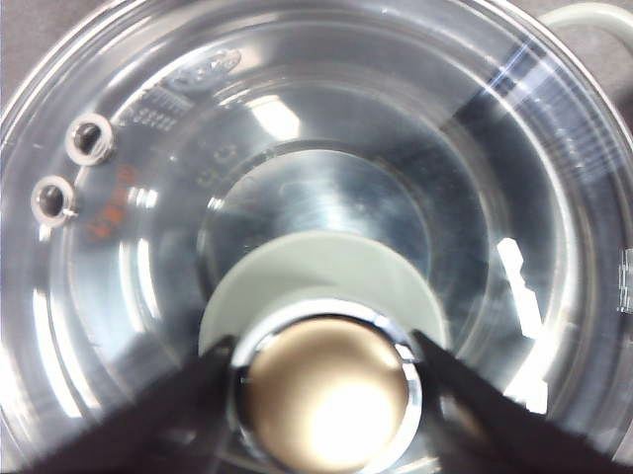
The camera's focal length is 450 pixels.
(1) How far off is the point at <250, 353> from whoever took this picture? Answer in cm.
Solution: 10.3 cm
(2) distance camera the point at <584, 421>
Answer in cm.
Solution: 17.7 cm
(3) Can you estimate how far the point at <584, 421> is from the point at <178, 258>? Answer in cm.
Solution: 20.1 cm
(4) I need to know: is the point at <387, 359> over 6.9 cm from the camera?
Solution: yes
